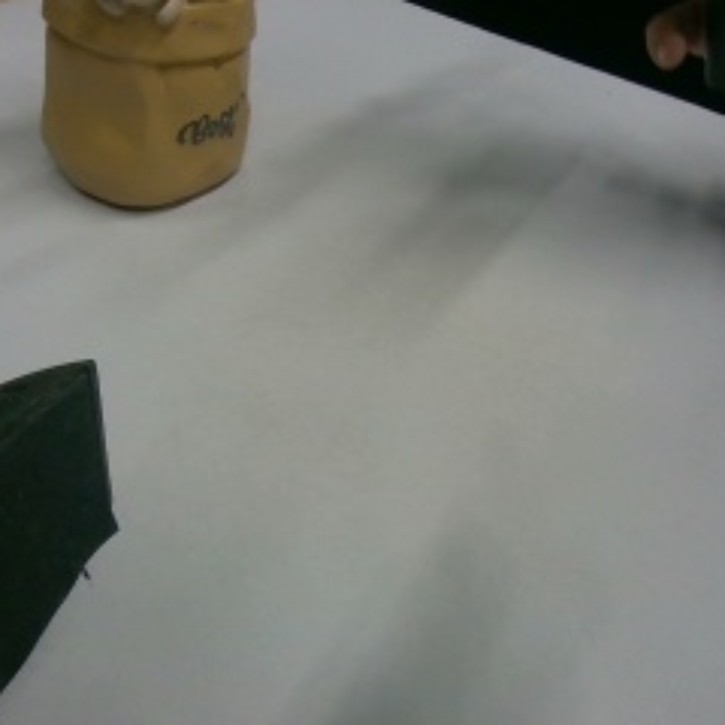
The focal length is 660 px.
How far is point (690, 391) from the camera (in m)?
0.251
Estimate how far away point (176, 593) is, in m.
0.159
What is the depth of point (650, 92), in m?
0.497
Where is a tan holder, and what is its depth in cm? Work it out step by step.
Pixel: (146, 110)
Edges: (43, 104), (246, 104)
Span in the image = 246 - 43 = 203 px
True span ≈ 7.8 cm
Distance = focal length × true span / span in the image = 660 × 7.8 / 203 = 25.4 cm
